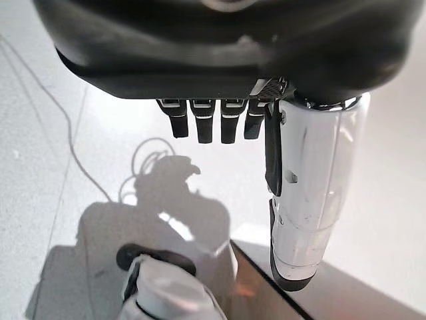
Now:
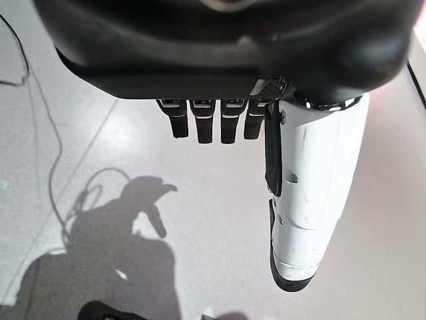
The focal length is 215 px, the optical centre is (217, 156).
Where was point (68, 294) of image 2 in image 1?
[103, 237]
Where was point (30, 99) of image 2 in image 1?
[11, 67]
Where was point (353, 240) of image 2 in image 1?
[375, 151]
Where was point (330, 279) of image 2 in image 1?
[353, 191]
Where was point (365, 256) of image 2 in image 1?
[389, 164]
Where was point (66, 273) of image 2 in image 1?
[96, 220]
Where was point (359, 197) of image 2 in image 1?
[379, 106]
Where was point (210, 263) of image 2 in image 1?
[228, 193]
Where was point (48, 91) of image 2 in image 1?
[27, 55]
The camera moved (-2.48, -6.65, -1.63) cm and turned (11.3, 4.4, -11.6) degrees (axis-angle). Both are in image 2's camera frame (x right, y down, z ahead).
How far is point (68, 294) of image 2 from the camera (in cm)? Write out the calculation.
Same point in image 1: (103, 237)
Lens distortion: small
With the camera's turn undone = (103, 237) rotated by (-11.3, -4.4, 11.6) degrees = (48, 264)
Disparity in y = 264 - 294 = -30 px
Pixels from centre = 264 - 156 = 108 px
Depth = (focal length * move down - pixels from centre * move ahead) / disparity = (215 * (-6.65) - 108 * (-1.63)) / (-30) = (-1429.75 - (-176.04)) / (-30) = -1253.71 / (-30) = 41.8 cm
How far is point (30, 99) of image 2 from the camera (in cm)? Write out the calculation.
Same point in image 1: (11, 67)
Lens distortion: small
With the camera's turn undone = (11, 67) rotated by (-11.3, -4.4, 11.6) degrees = (14, 69)
Disparity in y = 69 - 99 = -30 px
Pixels from centre = 69 - 156 = -87 px
Depth = (focal length * move down - pixels from centre * move ahead) / disparity = (215 * (-6.65) - (-87) * (-1.63)) / (-30) = (-1429.75 - 141.81) / (-30) = -1571.56 / (-30) = 52.4 cm
